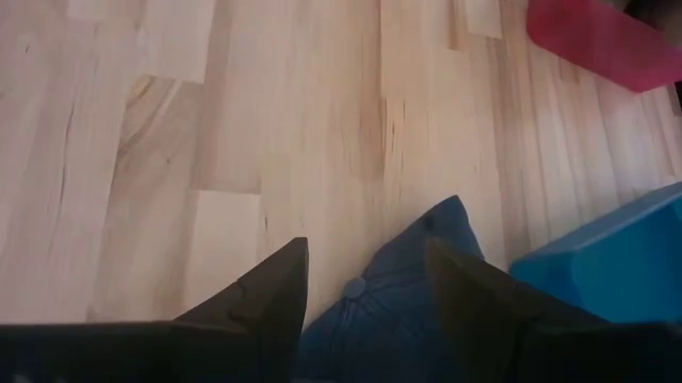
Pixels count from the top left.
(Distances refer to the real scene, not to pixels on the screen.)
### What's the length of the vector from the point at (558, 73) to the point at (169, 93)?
14.6 inches.

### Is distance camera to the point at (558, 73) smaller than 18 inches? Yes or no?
Yes.

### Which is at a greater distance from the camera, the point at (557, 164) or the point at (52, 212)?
The point at (557, 164).

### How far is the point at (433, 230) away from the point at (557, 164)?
7.1 inches.

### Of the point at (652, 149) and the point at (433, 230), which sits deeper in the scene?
The point at (652, 149).

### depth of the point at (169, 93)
9.3 inches.

